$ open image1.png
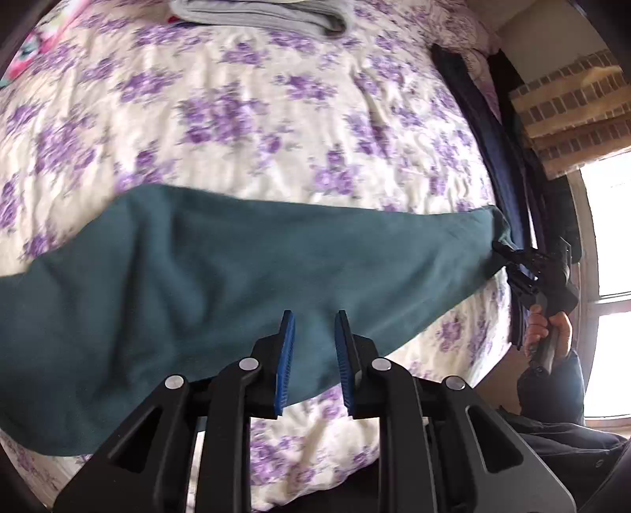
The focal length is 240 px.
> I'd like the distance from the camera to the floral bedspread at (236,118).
16.8 cm, roughly.
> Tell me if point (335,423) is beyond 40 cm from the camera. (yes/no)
No.
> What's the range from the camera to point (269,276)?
15.0 cm.
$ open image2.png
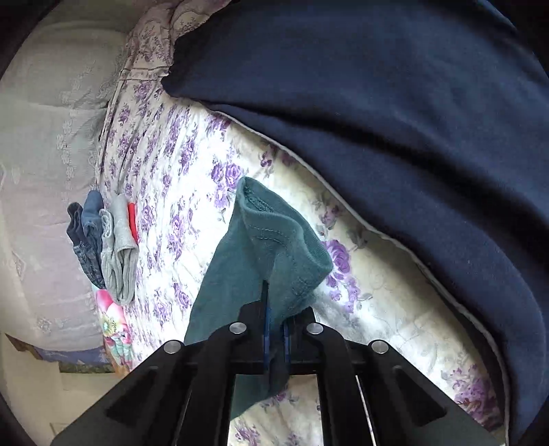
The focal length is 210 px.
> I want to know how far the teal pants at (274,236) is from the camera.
The teal pants at (274,236) sits about 10.8 cm away.
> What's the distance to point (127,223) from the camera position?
That's 38.8 cm.
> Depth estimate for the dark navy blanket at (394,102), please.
I'd estimate 6.7 cm.
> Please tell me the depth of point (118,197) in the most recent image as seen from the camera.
Estimated at 42.9 cm.
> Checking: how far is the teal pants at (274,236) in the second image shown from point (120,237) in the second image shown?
About 41.3 cm, straight-line.
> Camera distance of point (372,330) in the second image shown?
The camera is 7.9 cm from point (372,330) in the second image shown.
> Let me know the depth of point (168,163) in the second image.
Somewhere near 27.4 cm.
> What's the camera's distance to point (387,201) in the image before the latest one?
Roughly 22.0 cm from the viewpoint.
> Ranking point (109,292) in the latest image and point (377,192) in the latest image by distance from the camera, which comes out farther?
It would be point (109,292) in the latest image.
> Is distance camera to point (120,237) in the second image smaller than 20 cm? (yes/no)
No.
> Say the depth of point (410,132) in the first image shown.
It's 26.0 cm away.
